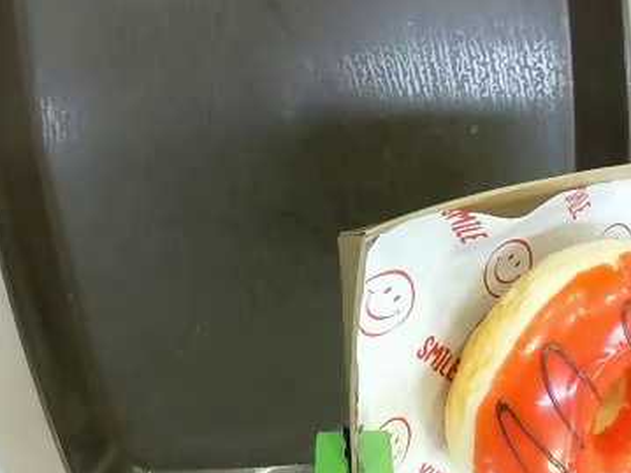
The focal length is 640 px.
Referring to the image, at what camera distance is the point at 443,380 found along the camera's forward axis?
0.502ft

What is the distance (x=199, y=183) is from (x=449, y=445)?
174mm

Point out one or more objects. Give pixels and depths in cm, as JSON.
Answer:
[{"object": "red donut", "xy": [587, 380], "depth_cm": 14.9}]

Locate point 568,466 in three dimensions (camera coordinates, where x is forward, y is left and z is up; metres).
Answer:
(0.153, -0.068, -0.061)

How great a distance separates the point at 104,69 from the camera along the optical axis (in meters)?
0.271

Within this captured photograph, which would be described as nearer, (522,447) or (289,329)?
(522,447)

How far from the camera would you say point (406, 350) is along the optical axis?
14.6cm

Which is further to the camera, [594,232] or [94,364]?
[94,364]

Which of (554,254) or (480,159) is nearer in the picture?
(554,254)

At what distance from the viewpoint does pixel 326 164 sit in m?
0.279

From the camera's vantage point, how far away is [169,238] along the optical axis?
0.958ft

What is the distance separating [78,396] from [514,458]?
24.2 cm

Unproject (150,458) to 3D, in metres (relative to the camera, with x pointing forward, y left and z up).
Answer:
(0.330, 0.093, -0.121)

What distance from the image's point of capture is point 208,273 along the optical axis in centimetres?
29.6

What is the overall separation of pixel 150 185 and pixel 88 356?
0.322 feet

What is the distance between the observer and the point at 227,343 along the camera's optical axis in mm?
306

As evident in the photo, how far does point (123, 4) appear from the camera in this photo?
0.263m

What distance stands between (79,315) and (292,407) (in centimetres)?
11.8
